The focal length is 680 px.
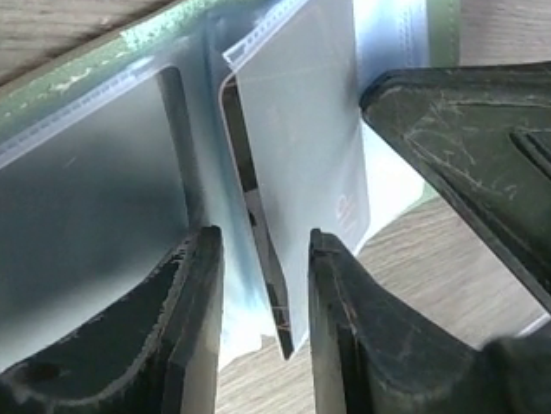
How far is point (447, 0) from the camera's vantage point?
0.598 feet

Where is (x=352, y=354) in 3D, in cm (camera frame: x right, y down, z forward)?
(0.9, 1.7, 8.0)

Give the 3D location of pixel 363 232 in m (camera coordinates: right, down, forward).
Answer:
(0.026, 0.007, 0.202)

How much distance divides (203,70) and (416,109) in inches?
2.17

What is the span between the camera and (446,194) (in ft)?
0.554

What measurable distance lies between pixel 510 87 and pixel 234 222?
71 millimetres

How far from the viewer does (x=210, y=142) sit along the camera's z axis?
142 mm

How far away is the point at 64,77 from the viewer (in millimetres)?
113

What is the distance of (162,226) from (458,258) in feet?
0.624

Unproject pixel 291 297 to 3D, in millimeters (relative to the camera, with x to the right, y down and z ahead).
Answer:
(4, 22, 171)

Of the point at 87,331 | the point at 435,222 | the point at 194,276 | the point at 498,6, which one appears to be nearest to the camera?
the point at 87,331

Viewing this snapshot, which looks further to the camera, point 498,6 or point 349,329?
point 498,6

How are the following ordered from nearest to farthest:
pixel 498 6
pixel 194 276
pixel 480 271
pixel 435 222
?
1. pixel 194 276
2. pixel 498 6
3. pixel 435 222
4. pixel 480 271

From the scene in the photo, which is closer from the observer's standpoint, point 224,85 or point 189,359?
point 189,359

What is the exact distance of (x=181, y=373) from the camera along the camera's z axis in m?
0.085

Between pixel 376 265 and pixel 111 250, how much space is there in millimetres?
127

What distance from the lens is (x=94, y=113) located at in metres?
0.119

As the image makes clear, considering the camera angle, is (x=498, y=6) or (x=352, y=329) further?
(x=498, y=6)

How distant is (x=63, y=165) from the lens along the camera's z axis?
0.118 metres

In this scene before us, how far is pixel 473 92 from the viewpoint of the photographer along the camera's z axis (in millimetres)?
157

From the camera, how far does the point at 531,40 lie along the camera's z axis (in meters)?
0.260

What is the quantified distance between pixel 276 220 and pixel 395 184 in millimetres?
63
